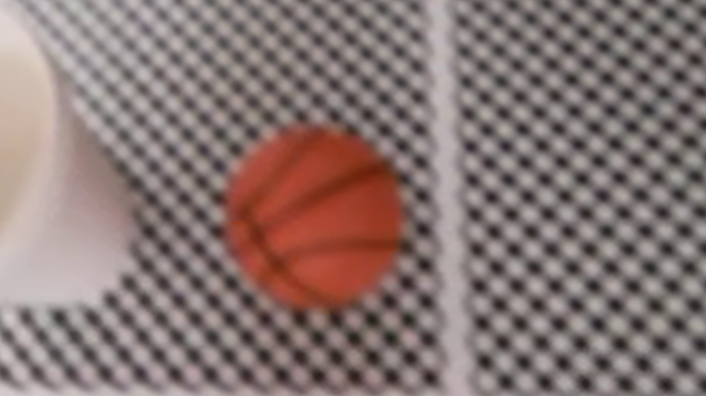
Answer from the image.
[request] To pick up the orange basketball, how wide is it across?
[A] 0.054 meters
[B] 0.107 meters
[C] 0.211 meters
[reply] A
